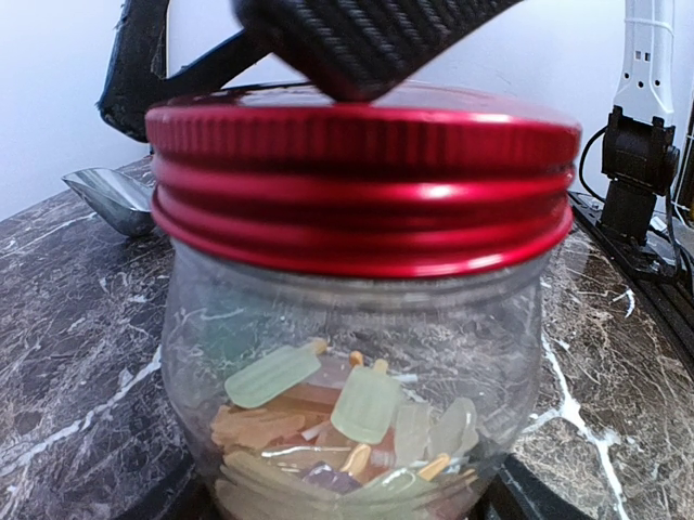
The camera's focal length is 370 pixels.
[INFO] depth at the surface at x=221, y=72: 8.5 centimetres
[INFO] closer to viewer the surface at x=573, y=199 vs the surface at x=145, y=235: The surface at x=145, y=235
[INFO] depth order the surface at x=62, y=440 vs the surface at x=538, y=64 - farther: The surface at x=538, y=64
